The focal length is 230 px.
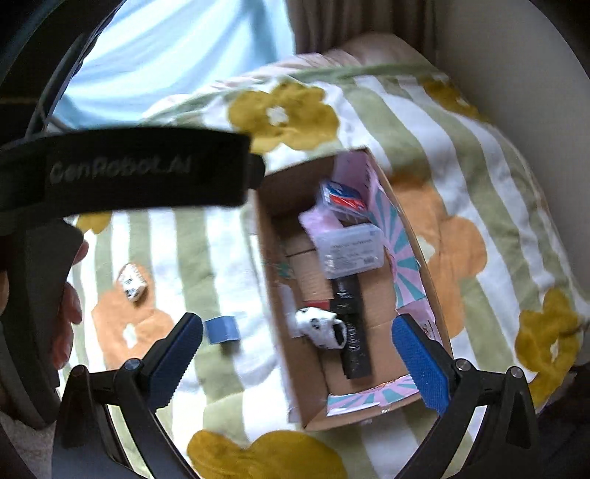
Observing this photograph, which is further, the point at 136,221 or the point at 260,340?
the point at 136,221

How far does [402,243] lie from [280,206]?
0.18 m

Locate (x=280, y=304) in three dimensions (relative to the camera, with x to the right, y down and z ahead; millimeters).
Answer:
(-14, 54, 232)

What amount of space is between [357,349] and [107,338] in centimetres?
47.2

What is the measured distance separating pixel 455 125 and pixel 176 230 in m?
0.56

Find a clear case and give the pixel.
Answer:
[351,250]

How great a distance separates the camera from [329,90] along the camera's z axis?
0.39m

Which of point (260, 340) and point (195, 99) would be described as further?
point (195, 99)

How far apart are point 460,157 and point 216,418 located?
0.57m

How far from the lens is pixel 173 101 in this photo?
474 millimetres

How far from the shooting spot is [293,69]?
1.511ft

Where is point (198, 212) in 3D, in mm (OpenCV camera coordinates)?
(-171, -73, 377)

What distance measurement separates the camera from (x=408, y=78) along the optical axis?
42.0cm

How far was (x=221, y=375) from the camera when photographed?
290mm

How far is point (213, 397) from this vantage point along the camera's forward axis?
27.8 centimetres

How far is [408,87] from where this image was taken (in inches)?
16.43

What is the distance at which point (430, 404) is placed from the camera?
0.06m

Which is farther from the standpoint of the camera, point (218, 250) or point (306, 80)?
point (306, 80)

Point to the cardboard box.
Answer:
[273, 236]
